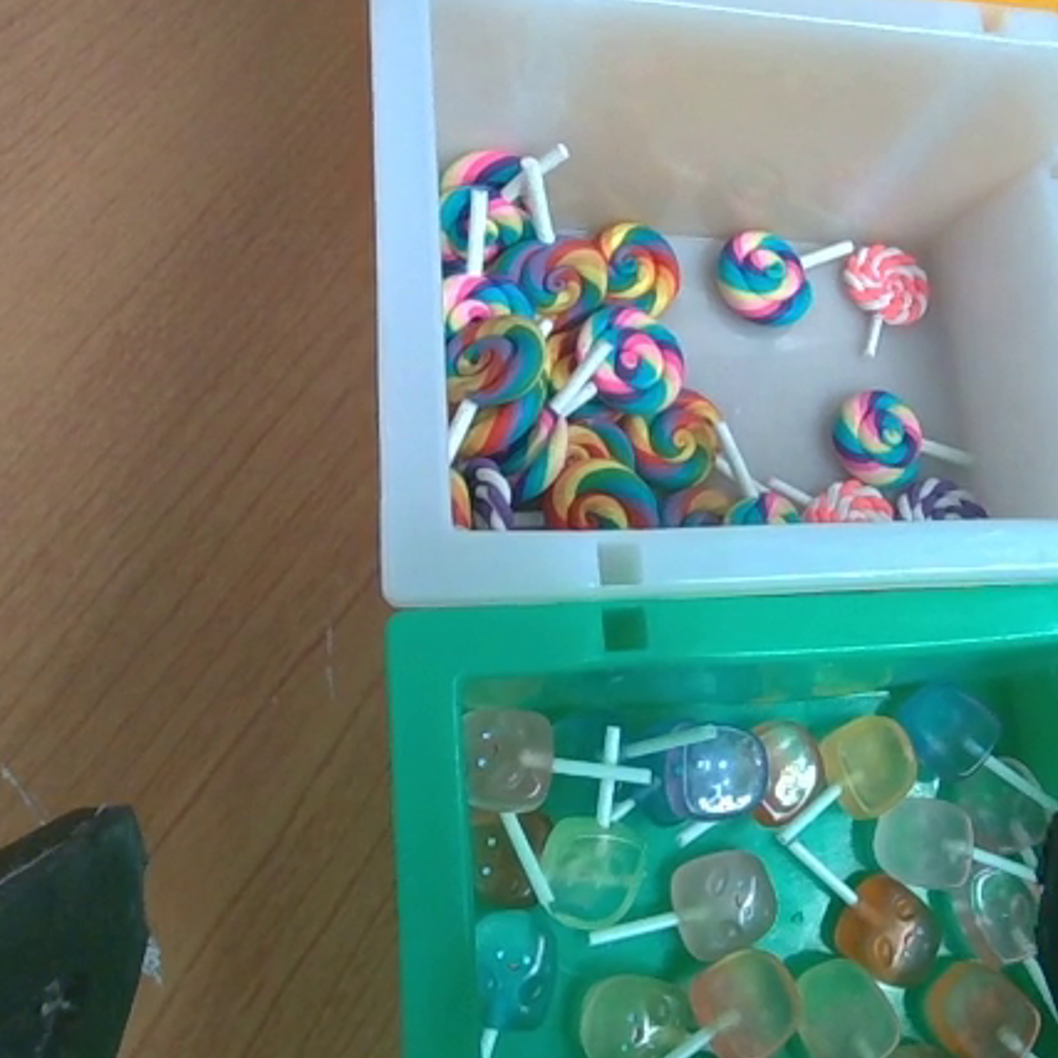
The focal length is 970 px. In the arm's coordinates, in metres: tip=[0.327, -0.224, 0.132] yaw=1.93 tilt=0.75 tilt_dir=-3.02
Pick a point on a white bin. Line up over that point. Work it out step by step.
White bin: at (722, 102)
Spot straight below the gripper: (481, 843)
Offset right in the image ~ 0.042 m
Offset up in the image ~ 0.152 m
Image right, in the arm's axes = (cos(yaw), sin(yaw)) = (cos(1.93), sin(1.93)) = (-0.352, 0.936)
Image up, in the arm's axes = (-sin(yaw), cos(yaw)) = (-0.936, -0.352)
Move = offset right * image right + offset up * image up = 0.042 * (-0.352, 0.936) + 0.152 * (-0.936, -0.352) = (-0.157, -0.014) m
New position = tip + move = (0.327, -0.224) + (-0.157, -0.014) = (0.170, -0.238) m
Length of the move = sqrt((-0.157)**2 + (-0.014)**2) = 0.158 m
Already lined up (within 0.02 m)? 0.158 >= 0.02, so no
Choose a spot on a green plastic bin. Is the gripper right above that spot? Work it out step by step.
Green plastic bin: at (754, 665)
Spot straight below the gripper: (481, 843)
Offset right in the image ~ 0.036 m
Offset up in the image ~ 0.028 m
Image right, in the arm's axes = (cos(yaw), sin(yaw)) = (cos(1.93), sin(1.93)) = (-0.352, 0.936)
Image up, in the arm's axes = (-sin(yaw), cos(yaw)) = (-0.936, -0.352)
Move = offset right * image right + offset up * image up = 0.036 * (-0.352, 0.936) + 0.028 * (-0.936, -0.352) = (-0.039, 0.024) m
New position = tip + move = (0.327, -0.224) + (-0.039, 0.024) = (0.288, -0.200) m
Length of the move = sqrt((-0.039)**2 + 0.024**2) = 0.046 m
Lined up (within 0.02 m)? 0.046 >= 0.02, so no
